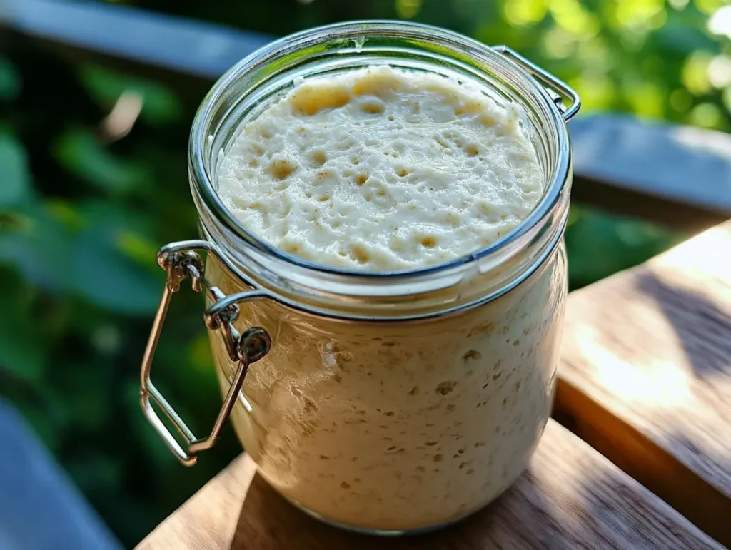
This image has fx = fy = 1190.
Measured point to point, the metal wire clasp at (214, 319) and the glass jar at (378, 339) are 1.5 in apart.
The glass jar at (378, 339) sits 11.0 in from the camera.
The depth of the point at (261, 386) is 12.1 in.
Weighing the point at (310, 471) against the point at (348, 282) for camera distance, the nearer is the point at (348, 282).
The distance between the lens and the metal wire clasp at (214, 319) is 10.9 in.
